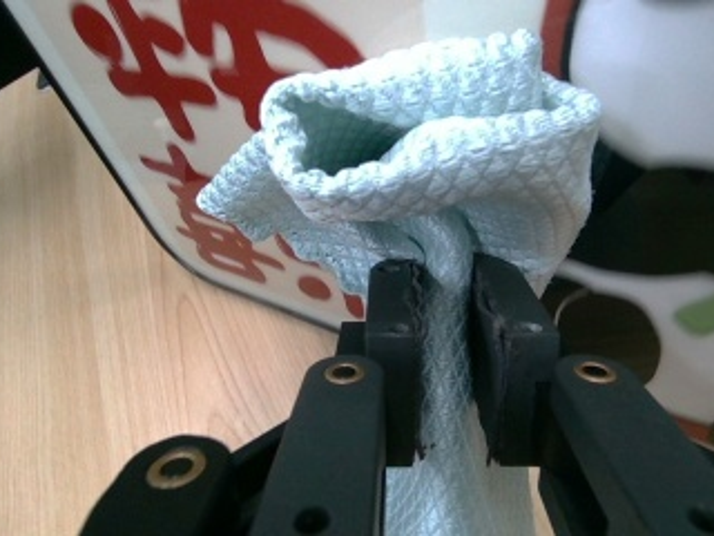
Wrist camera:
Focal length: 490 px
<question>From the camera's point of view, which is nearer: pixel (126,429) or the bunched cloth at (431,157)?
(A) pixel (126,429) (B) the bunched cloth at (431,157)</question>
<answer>(B)</answer>
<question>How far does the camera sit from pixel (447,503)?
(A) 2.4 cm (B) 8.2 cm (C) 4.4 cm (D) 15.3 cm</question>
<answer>(B)</answer>
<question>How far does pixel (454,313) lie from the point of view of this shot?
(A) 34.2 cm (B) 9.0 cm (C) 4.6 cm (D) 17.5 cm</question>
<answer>(B)</answer>
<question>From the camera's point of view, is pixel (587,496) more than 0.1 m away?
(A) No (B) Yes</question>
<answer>(A)</answer>
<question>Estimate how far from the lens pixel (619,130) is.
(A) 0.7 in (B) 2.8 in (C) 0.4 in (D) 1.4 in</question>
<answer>(B)</answer>
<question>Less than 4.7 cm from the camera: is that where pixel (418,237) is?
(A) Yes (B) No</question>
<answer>(B)</answer>
